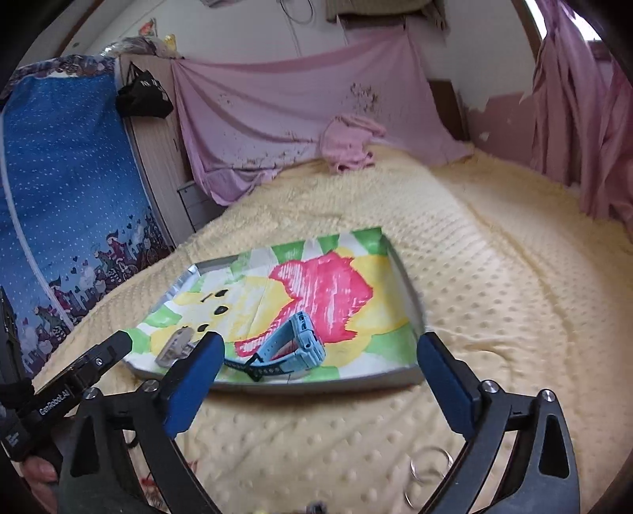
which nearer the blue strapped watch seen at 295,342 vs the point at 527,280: The blue strapped watch seen at 295,342
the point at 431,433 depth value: 132 millimetres
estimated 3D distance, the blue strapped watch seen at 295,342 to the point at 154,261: 1176 millimetres
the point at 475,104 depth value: 1020 millimetres
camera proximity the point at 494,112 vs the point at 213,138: The point at 494,112
